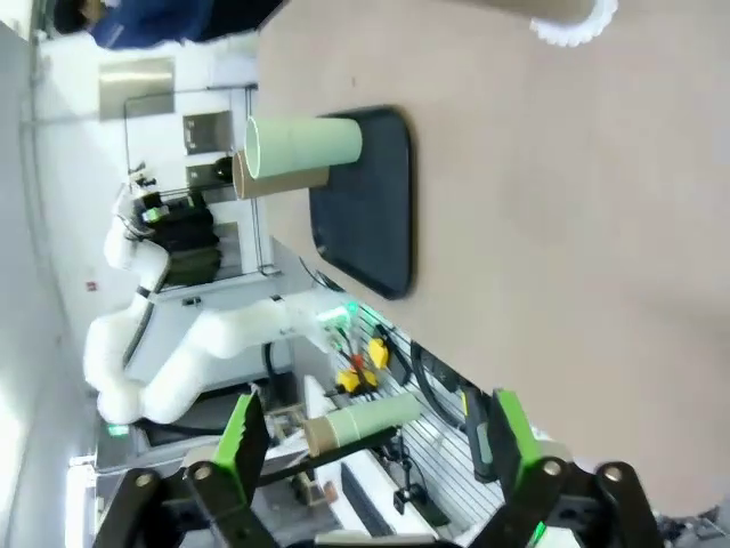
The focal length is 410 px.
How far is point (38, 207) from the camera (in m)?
2.835
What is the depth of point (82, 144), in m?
2.960
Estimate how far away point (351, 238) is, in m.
0.671
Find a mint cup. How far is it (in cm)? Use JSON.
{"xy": [282, 145], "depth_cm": 51.6}
